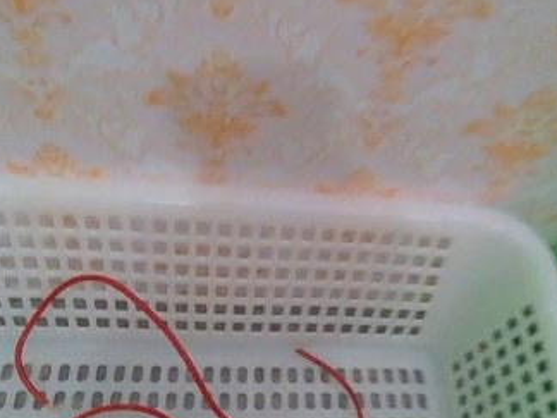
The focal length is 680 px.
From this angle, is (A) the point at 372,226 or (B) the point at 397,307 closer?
(A) the point at 372,226

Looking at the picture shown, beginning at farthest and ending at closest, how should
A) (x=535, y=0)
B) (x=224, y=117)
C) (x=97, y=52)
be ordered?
(x=224, y=117) > (x=97, y=52) > (x=535, y=0)

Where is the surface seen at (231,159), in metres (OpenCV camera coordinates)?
(-0.021, -0.023, 0.328)

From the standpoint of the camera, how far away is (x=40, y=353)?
383 mm

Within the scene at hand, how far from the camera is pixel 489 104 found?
0.30 meters

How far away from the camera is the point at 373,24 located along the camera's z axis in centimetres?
26.7

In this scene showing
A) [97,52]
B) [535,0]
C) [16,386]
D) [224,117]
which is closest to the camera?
[535,0]

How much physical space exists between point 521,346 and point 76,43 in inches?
9.70

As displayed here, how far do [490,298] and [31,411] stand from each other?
0.25 m

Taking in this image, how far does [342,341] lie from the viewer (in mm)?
399

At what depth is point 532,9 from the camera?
0.26m

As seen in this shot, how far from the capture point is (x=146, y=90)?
0.971 feet

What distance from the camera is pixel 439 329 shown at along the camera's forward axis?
0.39 metres

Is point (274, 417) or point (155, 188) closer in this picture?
point (155, 188)

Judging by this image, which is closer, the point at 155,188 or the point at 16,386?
the point at 155,188

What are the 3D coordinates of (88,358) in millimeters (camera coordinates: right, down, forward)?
(-102, 82, 383)

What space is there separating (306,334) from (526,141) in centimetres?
16.8

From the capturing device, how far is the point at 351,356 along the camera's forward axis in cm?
39.8

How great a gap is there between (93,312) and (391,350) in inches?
6.69

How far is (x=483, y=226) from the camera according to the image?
0.34 meters

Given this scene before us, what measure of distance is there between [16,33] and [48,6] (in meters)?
0.02

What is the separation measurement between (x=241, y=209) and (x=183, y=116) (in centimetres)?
5.6

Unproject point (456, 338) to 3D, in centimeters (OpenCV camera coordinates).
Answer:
(10.3, 7.5, 38.0)
